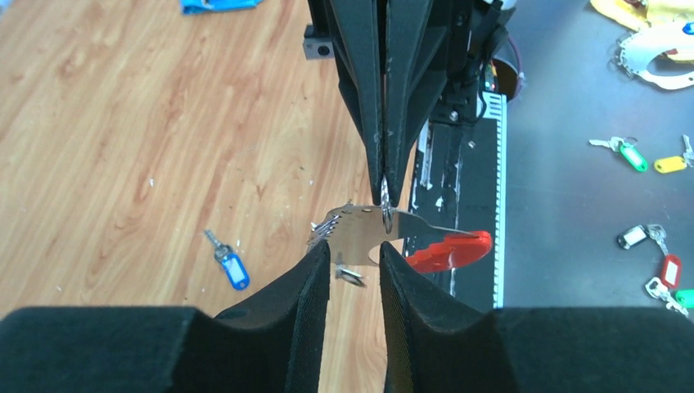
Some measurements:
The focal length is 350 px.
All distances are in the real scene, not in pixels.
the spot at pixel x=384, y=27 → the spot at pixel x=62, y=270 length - 510 mm.
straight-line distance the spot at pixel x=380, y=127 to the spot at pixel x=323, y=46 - 80 mm.
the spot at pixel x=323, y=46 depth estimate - 177 mm.
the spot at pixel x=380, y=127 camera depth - 121 mm.
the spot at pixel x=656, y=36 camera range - 600 mm.
